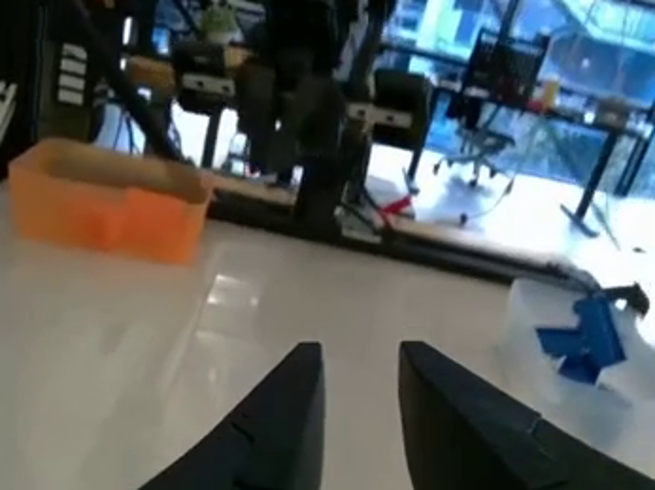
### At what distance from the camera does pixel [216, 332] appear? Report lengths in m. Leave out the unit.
0.531

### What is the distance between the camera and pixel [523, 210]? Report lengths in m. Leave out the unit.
3.918

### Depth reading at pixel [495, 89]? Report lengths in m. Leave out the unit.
3.779

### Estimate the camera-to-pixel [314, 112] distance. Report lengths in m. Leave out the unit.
0.418

